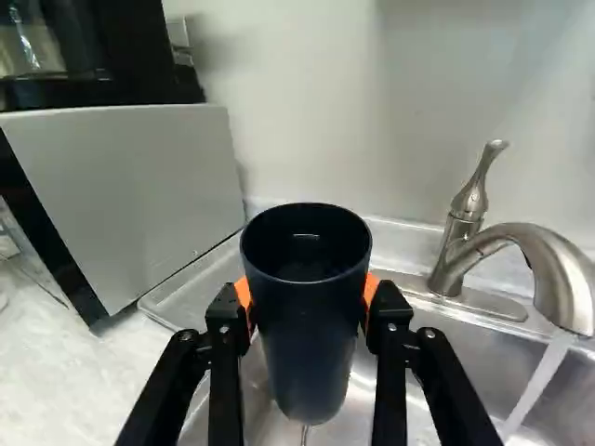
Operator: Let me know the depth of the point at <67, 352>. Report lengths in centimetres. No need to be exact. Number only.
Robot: 33
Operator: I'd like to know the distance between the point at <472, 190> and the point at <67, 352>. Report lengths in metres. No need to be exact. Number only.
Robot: 0.66
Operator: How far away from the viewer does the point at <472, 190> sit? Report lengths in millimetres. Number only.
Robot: 323
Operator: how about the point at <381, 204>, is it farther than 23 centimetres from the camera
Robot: yes
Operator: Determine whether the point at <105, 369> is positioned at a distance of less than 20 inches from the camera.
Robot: yes
